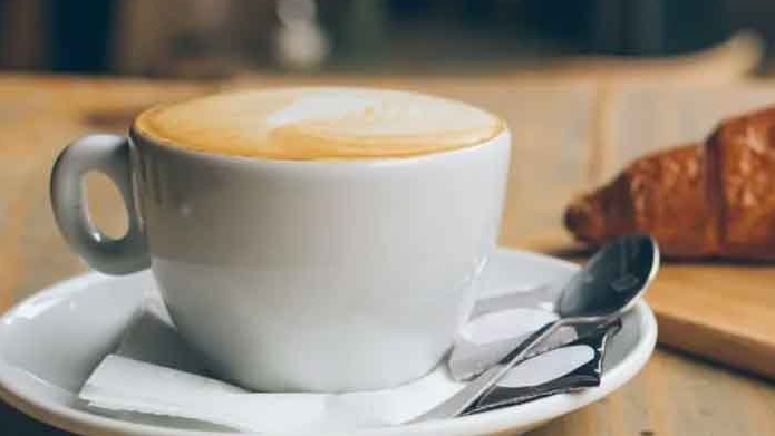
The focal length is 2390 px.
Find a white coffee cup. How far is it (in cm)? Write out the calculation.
Location: (296, 252)
Edge pixels: (59, 224), (476, 277)
Size in pixels = √((476 − 59)² + (277 − 224)²) = 420 px
Real size ≈ 9.6 cm
Depth = focal length × real size / size in pixels = 2390 × 9.6 / 420 = 54.6 cm
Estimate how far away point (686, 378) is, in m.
0.618
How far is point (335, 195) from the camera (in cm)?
53.1
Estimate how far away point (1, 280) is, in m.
0.700
